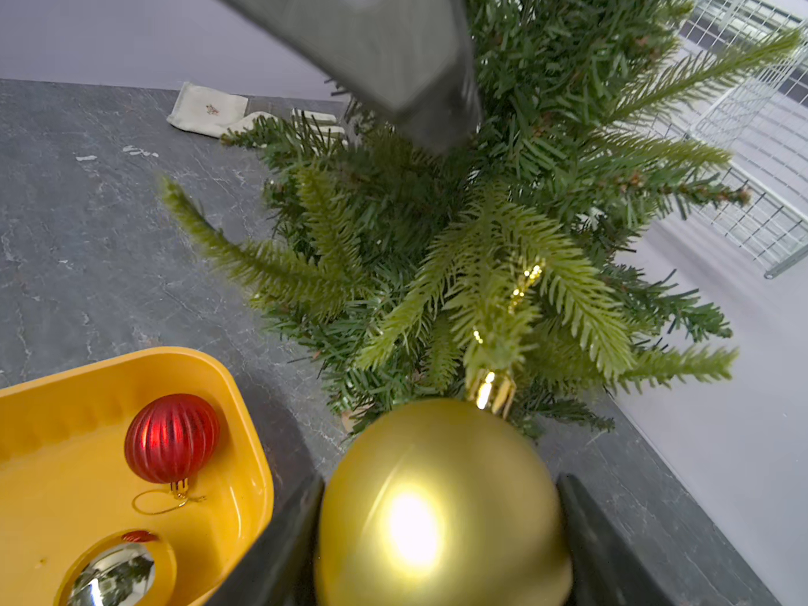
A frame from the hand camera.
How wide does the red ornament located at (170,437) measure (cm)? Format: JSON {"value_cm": 5.6}
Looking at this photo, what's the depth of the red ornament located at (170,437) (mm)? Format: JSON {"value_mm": 264}
